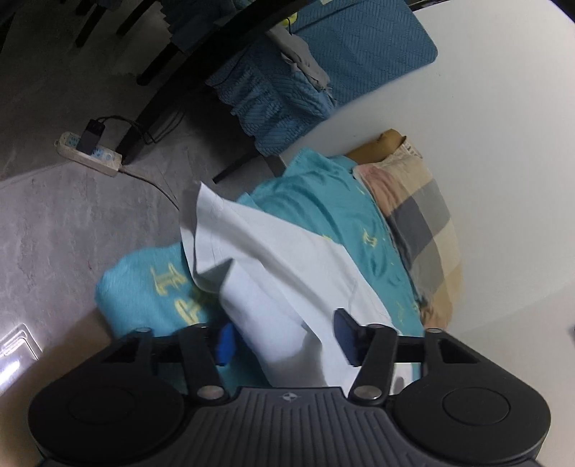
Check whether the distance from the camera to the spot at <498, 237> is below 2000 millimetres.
yes
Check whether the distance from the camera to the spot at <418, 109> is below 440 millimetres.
no
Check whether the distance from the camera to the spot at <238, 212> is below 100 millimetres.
no
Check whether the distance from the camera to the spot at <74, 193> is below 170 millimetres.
no
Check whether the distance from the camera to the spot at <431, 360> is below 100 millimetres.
yes
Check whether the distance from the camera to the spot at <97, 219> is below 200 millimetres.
no
